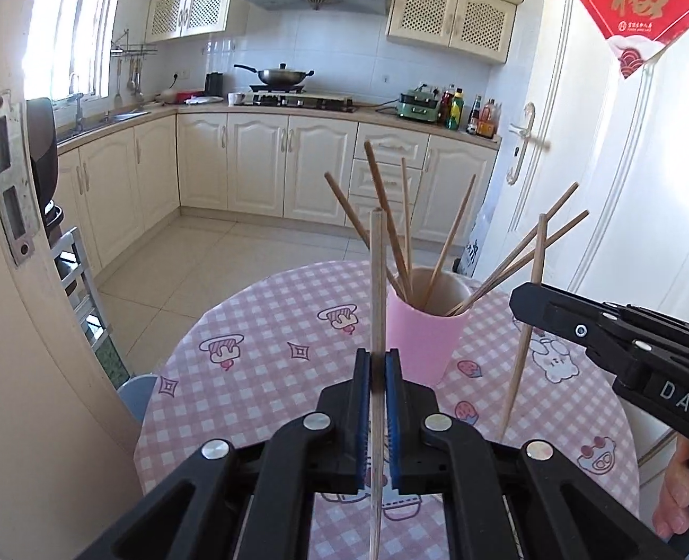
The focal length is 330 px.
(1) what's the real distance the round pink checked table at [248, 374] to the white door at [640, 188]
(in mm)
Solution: About 658 millimetres.
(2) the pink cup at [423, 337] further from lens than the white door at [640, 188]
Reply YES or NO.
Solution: NO.
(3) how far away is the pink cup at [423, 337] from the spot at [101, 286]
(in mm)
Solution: It comes to 1773 millimetres.
